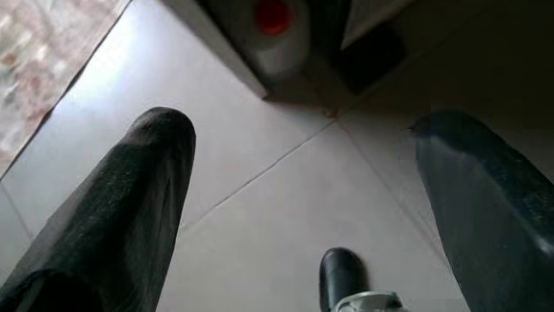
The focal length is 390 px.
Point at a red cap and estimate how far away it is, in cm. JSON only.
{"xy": [258, 16], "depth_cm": 43.8}
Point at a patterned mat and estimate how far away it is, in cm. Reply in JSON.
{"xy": [26, 9], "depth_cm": 76.0}
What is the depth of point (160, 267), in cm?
7.6
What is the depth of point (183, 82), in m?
0.706
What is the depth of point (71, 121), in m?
0.731
